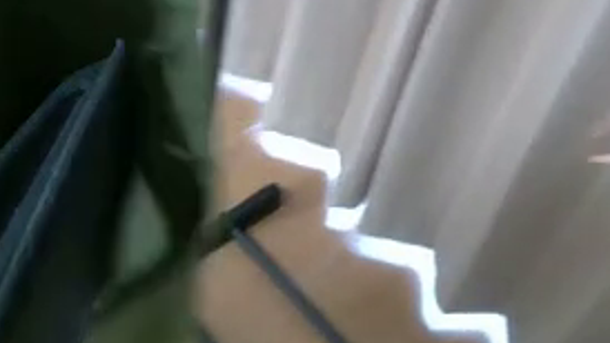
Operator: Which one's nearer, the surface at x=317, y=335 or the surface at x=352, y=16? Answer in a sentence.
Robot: The nearer one is the surface at x=352, y=16.
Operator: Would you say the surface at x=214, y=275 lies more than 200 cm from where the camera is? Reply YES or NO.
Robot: NO
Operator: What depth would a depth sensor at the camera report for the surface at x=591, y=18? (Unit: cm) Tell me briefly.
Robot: 68.0 cm, roughly.
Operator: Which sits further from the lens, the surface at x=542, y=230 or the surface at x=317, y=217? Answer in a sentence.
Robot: It would be the surface at x=317, y=217.
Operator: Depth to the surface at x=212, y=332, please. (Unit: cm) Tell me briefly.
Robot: Looks like 111.8 cm.
